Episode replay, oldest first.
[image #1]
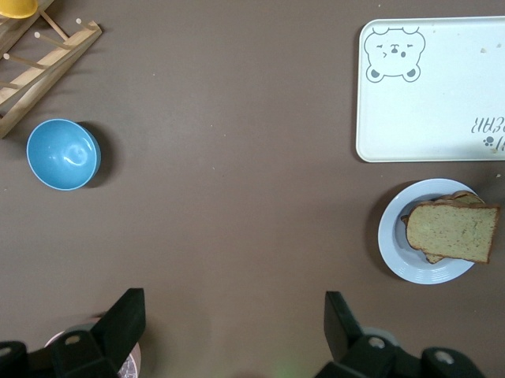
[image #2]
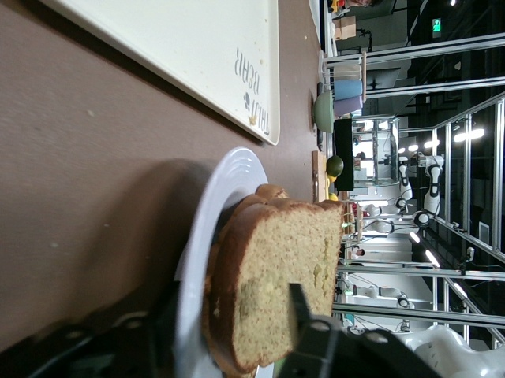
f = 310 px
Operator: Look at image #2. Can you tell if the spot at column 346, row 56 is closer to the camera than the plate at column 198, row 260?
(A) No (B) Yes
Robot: A
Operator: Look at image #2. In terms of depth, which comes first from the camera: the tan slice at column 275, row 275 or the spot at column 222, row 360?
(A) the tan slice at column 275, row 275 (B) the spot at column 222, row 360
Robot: B
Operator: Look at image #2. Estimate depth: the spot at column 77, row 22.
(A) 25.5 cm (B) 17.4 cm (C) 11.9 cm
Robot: C
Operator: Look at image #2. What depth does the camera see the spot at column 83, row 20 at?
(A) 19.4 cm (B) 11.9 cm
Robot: B
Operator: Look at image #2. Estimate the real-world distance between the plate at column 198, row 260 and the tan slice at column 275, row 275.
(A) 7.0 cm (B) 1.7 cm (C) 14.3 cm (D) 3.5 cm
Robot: A
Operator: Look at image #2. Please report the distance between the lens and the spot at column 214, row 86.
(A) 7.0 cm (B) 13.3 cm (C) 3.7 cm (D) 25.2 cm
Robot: D
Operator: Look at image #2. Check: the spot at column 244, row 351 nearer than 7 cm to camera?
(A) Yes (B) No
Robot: B
